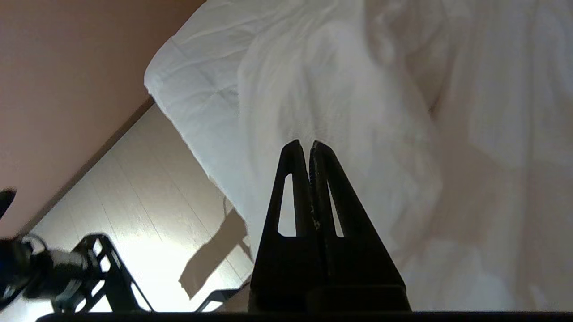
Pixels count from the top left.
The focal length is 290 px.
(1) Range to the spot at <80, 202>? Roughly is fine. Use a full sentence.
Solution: The camera sees the spot at <80, 202> at a depth of 1.7 m.
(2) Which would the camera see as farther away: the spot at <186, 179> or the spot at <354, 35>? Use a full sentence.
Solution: From the camera's viewpoint, the farther of the spot at <186, 179> and the spot at <354, 35> is the spot at <186, 179>.
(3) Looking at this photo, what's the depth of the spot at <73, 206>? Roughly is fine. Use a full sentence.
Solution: Relative to the camera, the spot at <73, 206> sits at a depth of 1.8 m.
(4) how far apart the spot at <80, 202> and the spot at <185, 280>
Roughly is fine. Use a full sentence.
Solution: The distance of the spot at <80, 202> from the spot at <185, 280> is about 1.0 m.
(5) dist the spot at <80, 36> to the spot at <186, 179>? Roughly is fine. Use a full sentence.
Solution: The segment joining the spot at <80, 36> and the spot at <186, 179> has a length of 0.8 m.
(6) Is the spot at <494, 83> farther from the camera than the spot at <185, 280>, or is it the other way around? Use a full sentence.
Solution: When the spot at <494, 83> and the spot at <185, 280> are compared by camera distance, the farther is the spot at <185, 280>.
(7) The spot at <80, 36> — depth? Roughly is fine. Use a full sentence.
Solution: The distance between the lens and the spot at <80, 36> is 1.3 m.
